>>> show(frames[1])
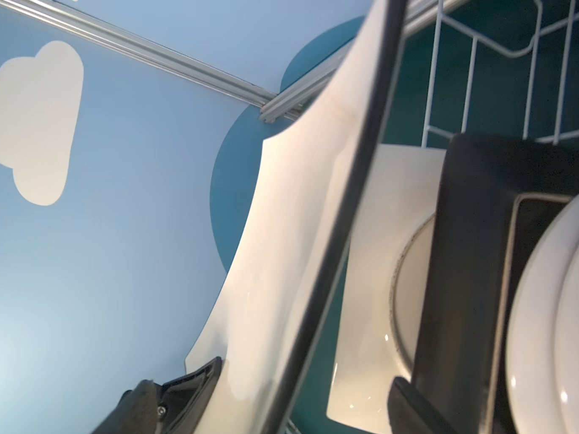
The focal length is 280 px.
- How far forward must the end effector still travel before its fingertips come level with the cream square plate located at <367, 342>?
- 9.6 centimetres
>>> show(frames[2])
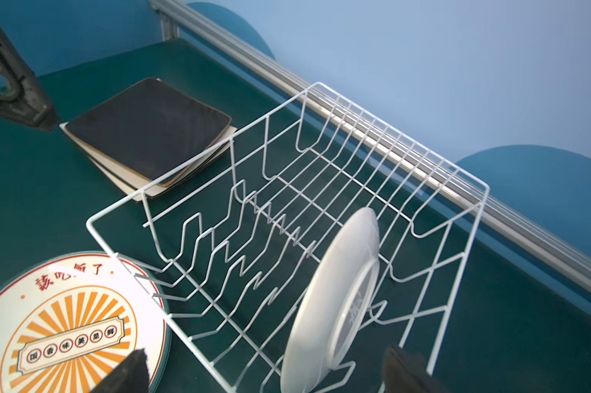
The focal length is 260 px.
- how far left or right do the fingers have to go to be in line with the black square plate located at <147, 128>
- left 18.8 centimetres
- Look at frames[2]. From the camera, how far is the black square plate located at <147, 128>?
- 44.9 centimetres
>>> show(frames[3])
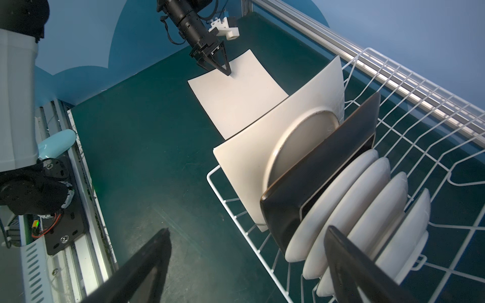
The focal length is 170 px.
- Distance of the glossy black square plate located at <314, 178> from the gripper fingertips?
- 11.4 centimetres
